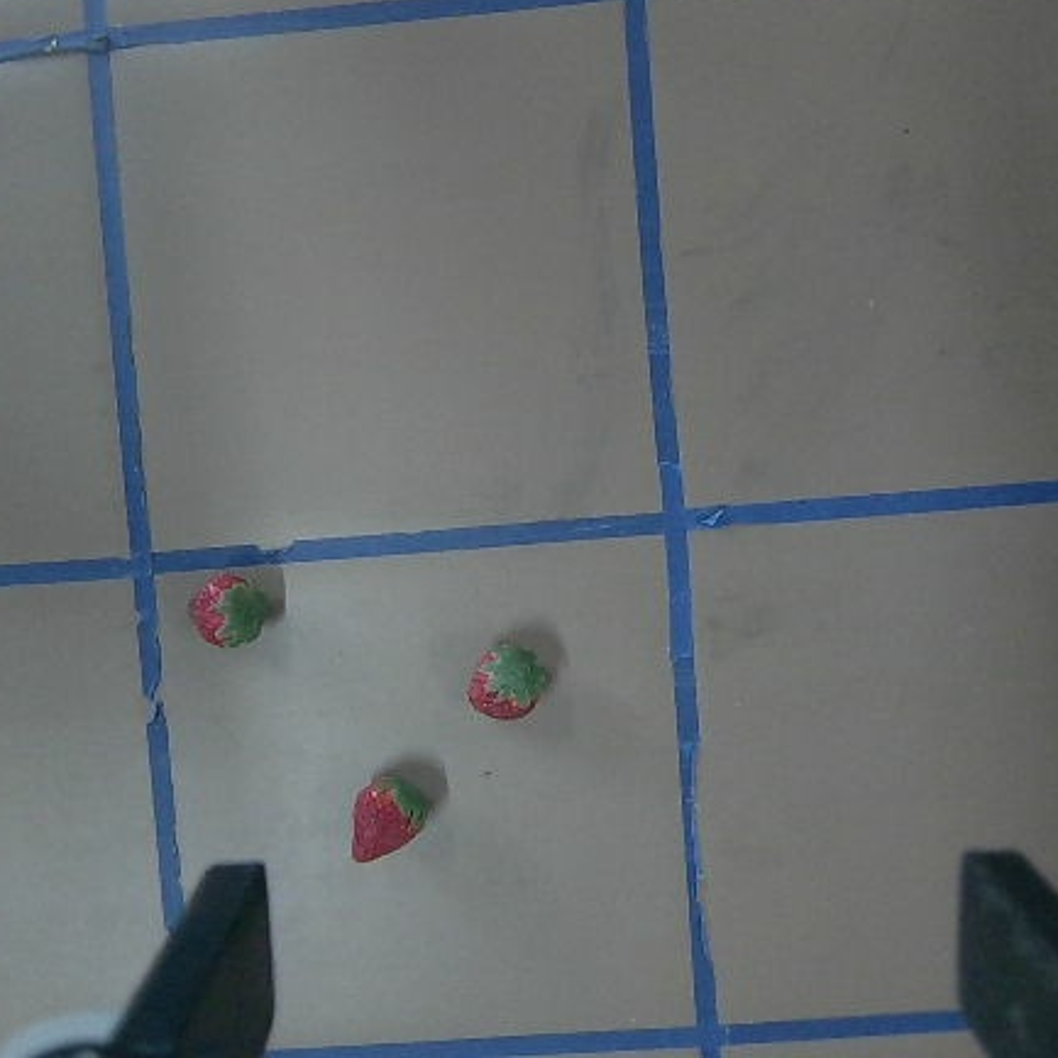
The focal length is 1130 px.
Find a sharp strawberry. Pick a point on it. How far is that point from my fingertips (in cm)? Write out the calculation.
Where the fingertips would meet: at (607, 884), depth ~ 16.0 cm
Sharp strawberry: at (228, 612), depth ~ 49.6 cm
Forward = object depth - fingertip depth = 49.6 - 16.0 = 33.6 cm
Right of the fingertips ~ -14.0 cm
Down from the fingertips ~ 0.2 cm
Total distance = sqrt(forward**2 + right**2 + down**2) = sqrt(33.6**2 + (-14.0)**2 + 0.2**2) = 36.4 cm
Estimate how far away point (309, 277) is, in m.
0.513
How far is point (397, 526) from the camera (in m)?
0.517
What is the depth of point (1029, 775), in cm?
51.2
